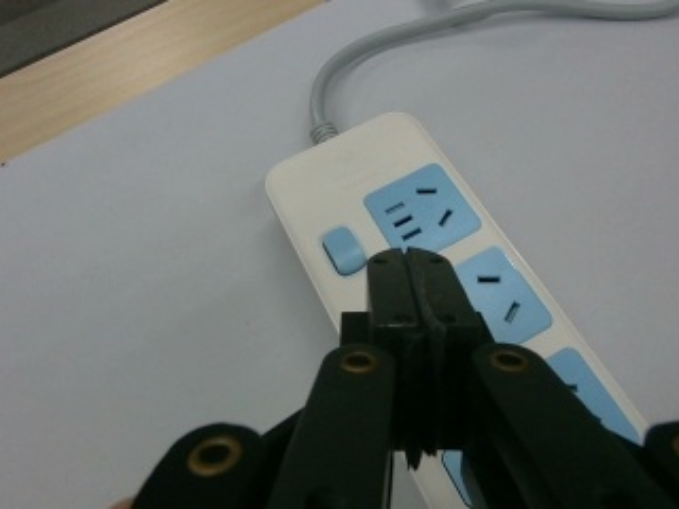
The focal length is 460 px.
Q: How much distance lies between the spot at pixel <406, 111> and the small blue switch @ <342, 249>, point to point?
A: 101 millimeters
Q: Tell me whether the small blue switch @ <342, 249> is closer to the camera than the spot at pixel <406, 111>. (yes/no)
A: yes
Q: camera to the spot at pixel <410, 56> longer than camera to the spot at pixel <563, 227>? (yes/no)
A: yes
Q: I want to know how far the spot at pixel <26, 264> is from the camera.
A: 223 millimeters
